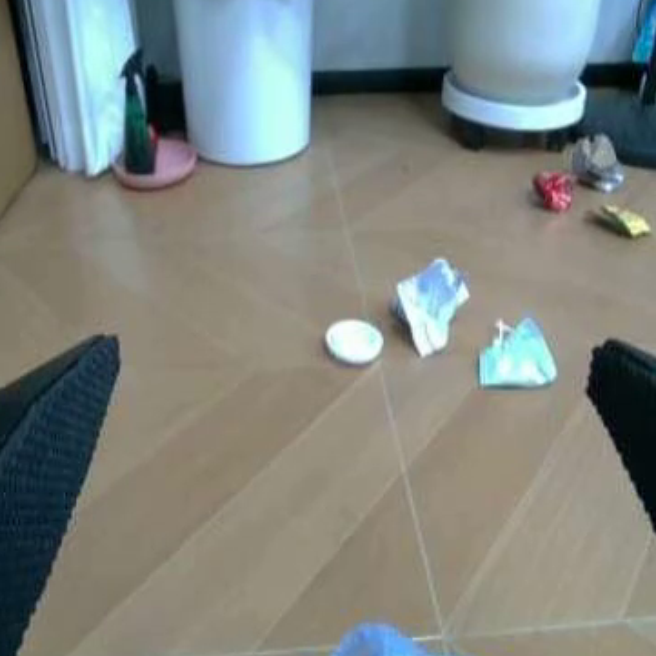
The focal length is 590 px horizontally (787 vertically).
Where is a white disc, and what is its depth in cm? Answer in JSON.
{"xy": [353, 338], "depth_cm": 98.4}
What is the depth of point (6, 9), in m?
1.354
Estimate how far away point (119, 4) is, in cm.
142.0
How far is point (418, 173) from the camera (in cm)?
151.1
